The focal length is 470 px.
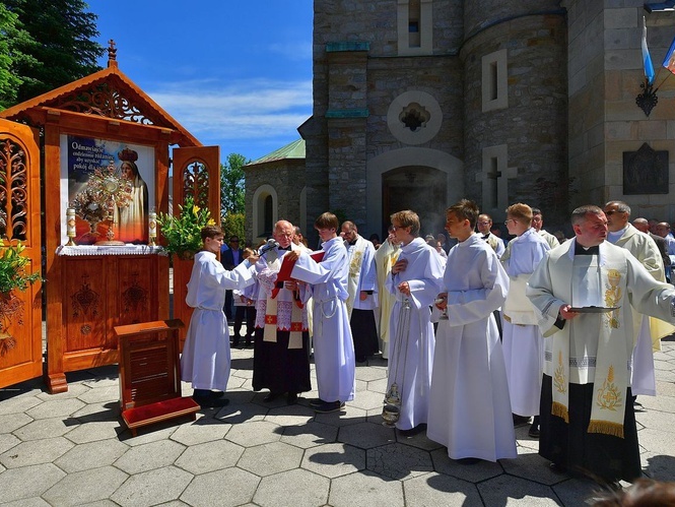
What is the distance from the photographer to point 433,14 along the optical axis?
15.1 m

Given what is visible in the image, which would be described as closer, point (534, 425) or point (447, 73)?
point (534, 425)

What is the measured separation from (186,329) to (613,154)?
31.9 ft

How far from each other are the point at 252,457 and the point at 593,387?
2556 millimetres

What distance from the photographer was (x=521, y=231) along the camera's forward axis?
4.59 meters

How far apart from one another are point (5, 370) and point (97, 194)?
232cm

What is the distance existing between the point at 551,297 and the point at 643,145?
29.7 ft

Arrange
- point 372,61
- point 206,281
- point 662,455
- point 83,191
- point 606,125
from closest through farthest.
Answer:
point 662,455 < point 206,281 < point 83,191 < point 606,125 < point 372,61

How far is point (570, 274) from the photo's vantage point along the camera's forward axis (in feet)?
11.0

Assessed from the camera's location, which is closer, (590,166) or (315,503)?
(315,503)

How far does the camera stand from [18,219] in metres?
5.36

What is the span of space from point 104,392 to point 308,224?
10429mm

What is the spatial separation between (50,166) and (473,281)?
4985mm

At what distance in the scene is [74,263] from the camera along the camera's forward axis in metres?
5.78

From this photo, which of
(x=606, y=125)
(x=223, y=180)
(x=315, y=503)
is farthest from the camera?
(x=223, y=180)

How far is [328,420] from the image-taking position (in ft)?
14.9

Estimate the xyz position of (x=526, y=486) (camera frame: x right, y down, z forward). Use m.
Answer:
(1.30, 1.60, 3.25)

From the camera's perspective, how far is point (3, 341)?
16.3ft

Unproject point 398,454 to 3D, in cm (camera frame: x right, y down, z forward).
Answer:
(49, 162, 377)

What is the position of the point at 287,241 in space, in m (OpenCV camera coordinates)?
(-0.53, -0.13, 4.98)

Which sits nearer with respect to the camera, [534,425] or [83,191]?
[534,425]

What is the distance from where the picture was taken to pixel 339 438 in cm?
409

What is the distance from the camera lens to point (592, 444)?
3215 millimetres
